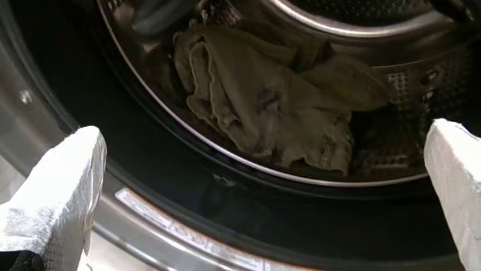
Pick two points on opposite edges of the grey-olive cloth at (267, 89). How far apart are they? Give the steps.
Real size ≈ 25.2 cm
Opposite edges: (175, 54), (349, 121)
Size in the image = √((349 − 175)² + (121 − 54)²) = 186 px
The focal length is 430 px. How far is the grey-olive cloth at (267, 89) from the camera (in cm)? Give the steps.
Distance from the camera = focal length × real size / size in the image = 430 × 25.2 / 186 = 58.3 cm
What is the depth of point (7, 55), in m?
0.33
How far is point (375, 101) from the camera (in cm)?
60.8
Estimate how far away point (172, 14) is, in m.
0.57
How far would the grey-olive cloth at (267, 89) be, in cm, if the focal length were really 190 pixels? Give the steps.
Distance from the camera = focal length × real size / size in the image = 190 × 25.2 / 186 = 25.7 cm
